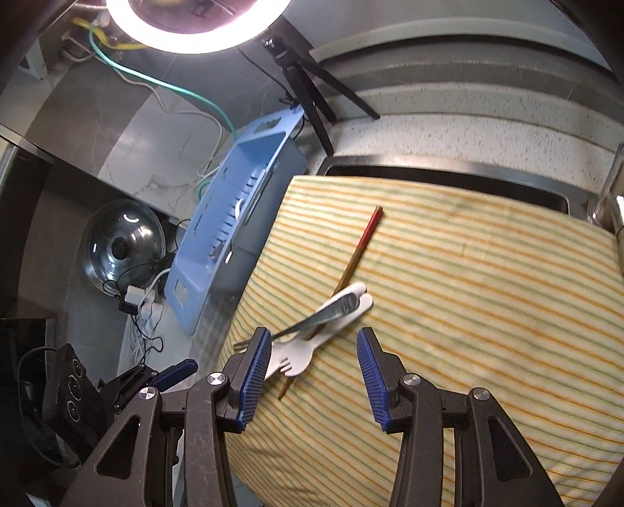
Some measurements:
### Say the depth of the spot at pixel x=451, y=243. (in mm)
177mm

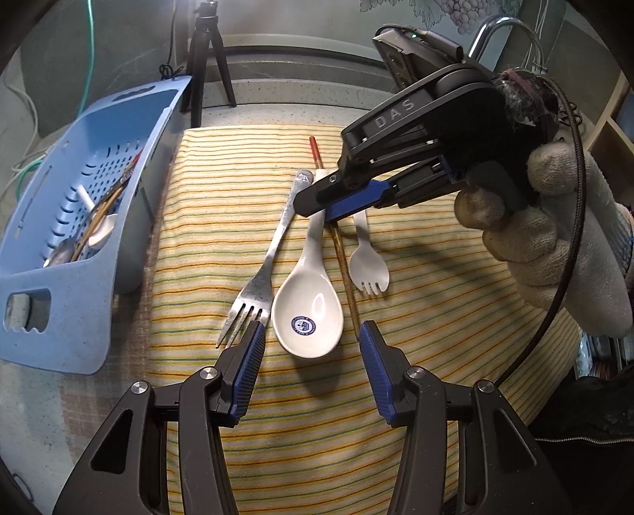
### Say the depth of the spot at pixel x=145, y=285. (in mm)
163mm

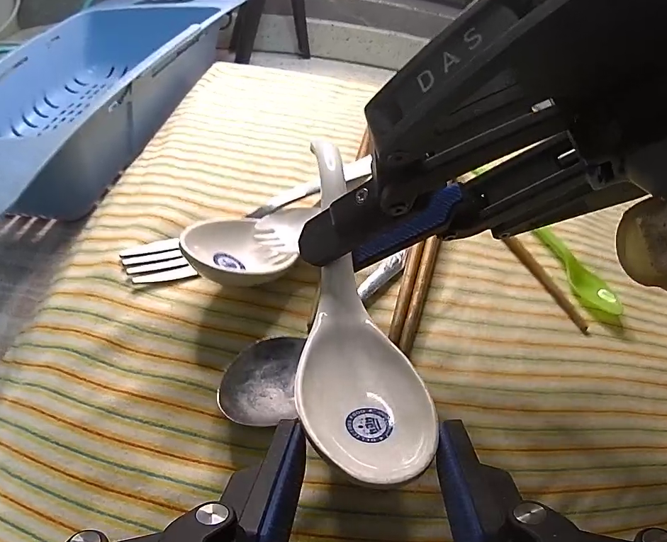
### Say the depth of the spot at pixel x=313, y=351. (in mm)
139mm

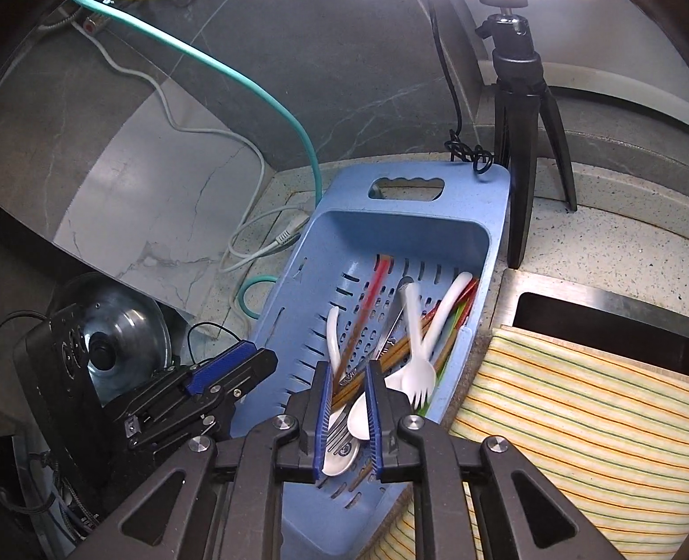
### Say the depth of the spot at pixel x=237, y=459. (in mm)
60mm

